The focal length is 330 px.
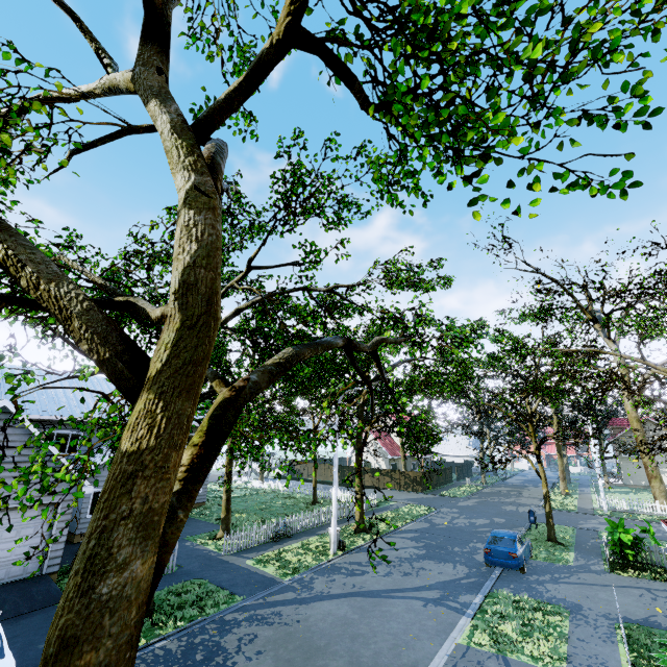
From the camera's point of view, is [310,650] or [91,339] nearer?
[91,339]

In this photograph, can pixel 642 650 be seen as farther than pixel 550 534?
No

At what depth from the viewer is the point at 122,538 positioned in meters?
1.87

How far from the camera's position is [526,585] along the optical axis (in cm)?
1430

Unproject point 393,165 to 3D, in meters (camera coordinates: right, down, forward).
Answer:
(1.02, -2.85, 5.65)

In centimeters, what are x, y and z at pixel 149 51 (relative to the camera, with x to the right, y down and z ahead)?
(-190, -291, 345)

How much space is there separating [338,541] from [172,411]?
19301 millimetres

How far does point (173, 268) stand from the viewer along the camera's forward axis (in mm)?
2654

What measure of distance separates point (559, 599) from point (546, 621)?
7.91 feet

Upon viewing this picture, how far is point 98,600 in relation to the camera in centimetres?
174

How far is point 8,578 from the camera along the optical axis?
38.8 ft

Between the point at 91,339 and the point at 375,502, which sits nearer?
the point at 91,339

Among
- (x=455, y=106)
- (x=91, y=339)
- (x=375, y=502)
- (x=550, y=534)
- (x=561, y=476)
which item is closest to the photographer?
(x=91, y=339)

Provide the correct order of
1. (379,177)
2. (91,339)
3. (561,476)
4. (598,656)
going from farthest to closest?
1. (561,476)
2. (598,656)
3. (379,177)
4. (91,339)

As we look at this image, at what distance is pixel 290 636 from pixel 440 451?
5852cm

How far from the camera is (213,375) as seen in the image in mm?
3537

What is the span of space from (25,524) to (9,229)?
15.5m

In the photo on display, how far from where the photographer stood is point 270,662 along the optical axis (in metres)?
9.09

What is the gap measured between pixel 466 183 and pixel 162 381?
3275mm

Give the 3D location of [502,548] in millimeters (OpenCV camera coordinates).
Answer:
(8042, 10219, 15836)

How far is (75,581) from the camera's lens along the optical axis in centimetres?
179

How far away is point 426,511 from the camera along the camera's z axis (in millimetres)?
28672

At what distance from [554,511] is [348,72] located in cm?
3816
